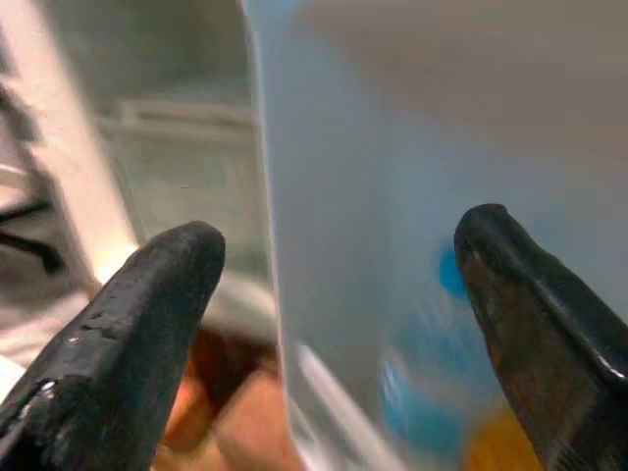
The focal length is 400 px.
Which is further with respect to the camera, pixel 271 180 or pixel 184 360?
pixel 271 180

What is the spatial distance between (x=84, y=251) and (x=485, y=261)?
0.623 meters

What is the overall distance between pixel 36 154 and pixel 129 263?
553 mm

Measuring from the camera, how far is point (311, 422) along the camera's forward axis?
28.9 cm

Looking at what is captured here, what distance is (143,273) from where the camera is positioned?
71mm

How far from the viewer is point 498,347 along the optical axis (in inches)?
3.21

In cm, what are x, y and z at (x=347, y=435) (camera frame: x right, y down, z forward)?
(2.3, 13.4, 25.7)

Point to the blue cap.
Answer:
[447, 275]

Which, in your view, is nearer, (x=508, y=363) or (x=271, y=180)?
(x=508, y=363)

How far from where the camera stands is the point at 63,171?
1.739 feet

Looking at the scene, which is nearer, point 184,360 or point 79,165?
point 184,360

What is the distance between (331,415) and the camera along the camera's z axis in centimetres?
26.7

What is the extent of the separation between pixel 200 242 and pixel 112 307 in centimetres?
2.9

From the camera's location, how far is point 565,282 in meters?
0.068

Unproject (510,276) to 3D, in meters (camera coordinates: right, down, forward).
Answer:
(0.038, 0.009, 0.076)

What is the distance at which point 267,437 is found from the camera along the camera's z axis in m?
0.471

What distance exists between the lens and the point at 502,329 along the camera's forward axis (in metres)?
0.079

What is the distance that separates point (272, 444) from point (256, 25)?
0.447 metres
